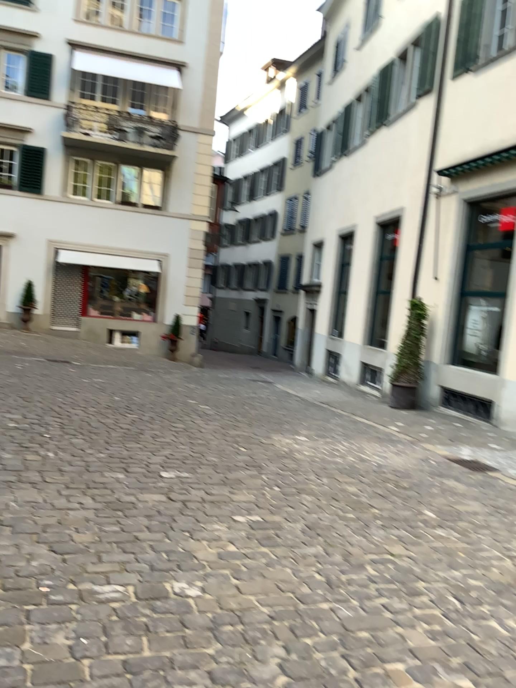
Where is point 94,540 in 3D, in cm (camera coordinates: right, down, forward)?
(-86, 107, 302)

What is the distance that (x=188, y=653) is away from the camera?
2.16m

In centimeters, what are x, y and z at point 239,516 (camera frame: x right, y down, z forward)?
(-11, 116, 369)

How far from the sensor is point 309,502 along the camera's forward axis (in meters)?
4.17

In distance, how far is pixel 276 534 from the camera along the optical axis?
344 centimetres

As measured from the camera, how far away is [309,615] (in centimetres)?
254

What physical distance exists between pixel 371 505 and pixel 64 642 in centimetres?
268

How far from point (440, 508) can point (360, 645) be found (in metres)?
2.31

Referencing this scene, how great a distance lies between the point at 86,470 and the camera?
4250 millimetres

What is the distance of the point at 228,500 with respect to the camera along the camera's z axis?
4.00 meters

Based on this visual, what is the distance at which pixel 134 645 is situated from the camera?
216 centimetres

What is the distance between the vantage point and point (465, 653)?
7.87ft

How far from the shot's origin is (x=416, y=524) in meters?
3.98

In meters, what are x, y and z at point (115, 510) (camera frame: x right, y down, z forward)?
(-0.87, 1.07, 3.51)

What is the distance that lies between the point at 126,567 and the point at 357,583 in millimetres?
1161
